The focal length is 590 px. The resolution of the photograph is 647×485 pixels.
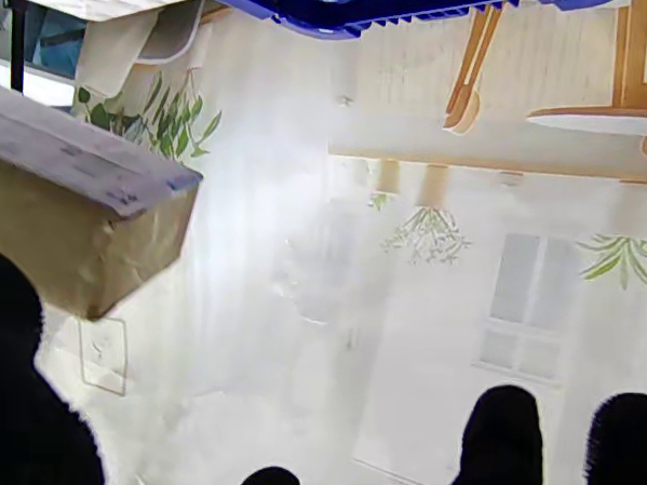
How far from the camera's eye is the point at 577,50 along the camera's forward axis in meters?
0.616

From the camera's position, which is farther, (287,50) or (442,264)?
(287,50)

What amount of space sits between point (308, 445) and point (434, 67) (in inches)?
18.56

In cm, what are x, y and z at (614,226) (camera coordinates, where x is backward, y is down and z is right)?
(-59.1, -1.6, 29.1)

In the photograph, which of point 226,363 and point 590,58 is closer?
point 590,58

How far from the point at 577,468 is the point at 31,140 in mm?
554

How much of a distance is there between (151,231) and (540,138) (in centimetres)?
51.5

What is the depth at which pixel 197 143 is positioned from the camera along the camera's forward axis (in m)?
0.805

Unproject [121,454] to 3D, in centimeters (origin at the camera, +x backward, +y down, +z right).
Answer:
(-89.9, 33.0, -31.5)

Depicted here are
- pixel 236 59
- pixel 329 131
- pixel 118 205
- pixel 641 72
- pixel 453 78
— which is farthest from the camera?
pixel 236 59

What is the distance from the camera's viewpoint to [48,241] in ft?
0.690

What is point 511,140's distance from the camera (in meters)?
0.654

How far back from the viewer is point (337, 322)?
2.395 ft

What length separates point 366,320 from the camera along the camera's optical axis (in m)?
0.710

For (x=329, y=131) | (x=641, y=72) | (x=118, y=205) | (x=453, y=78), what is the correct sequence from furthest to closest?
(x=329, y=131), (x=453, y=78), (x=641, y=72), (x=118, y=205)

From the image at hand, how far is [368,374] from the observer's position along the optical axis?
27.42 inches

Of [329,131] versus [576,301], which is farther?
[329,131]

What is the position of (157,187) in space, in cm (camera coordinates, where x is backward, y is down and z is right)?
(-24.2, -2.2, -6.7)

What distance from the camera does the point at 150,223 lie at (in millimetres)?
233

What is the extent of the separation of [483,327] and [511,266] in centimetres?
7.3

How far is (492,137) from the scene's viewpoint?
66.2 centimetres

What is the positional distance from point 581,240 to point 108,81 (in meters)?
0.787

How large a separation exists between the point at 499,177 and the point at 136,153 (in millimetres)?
481
